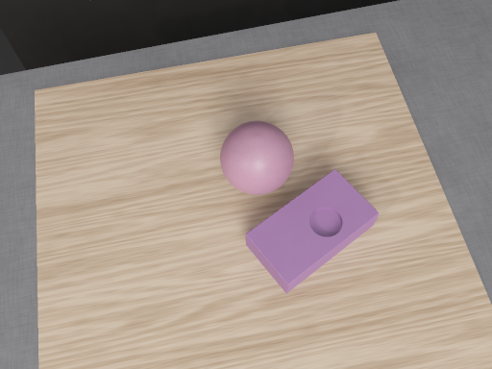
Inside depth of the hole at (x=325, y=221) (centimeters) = 0.5
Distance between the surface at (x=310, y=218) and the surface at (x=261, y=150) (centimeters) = 6.4
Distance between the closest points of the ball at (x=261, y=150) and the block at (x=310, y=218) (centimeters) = 1.4
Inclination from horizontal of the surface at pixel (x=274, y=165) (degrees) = 50
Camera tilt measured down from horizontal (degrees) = 62
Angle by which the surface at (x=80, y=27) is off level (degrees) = 90
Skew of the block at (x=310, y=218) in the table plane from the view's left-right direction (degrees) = 38
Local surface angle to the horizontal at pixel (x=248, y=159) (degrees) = 36
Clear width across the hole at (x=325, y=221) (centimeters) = 2.4
